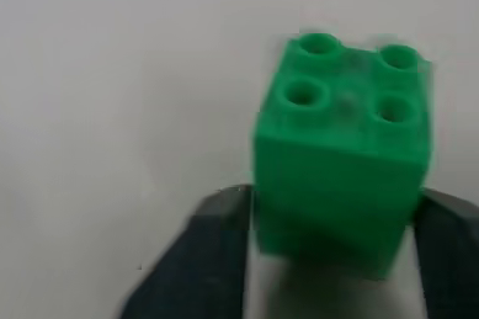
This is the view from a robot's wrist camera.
Operator: How wide does the hand have to open to take the green cube at (x=344, y=118)?
Robot: 3.1 cm
Operator: Before I go further, how long is the green cube at (x=344, y=118)?
Robot: 4.6 cm
Operator: In this picture, how far from the camera is the green cube at (x=344, y=118)?
Robot: 9.1 cm
